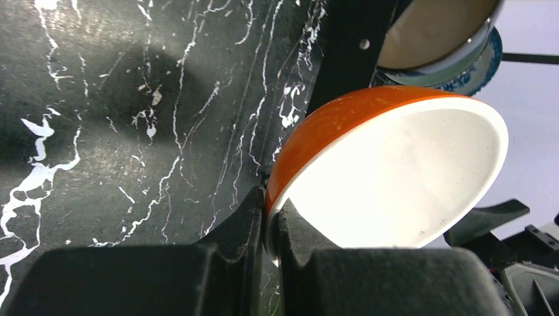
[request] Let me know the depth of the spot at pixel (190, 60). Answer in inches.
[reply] about 7.4 in
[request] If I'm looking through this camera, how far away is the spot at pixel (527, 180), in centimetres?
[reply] about 61.5 cm
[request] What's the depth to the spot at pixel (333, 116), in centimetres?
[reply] about 10.7 cm
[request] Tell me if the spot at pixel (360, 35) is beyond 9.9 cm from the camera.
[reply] yes
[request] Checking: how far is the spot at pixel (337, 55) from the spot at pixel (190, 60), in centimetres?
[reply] about 12.1 cm
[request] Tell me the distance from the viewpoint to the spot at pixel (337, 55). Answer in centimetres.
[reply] about 23.8 cm
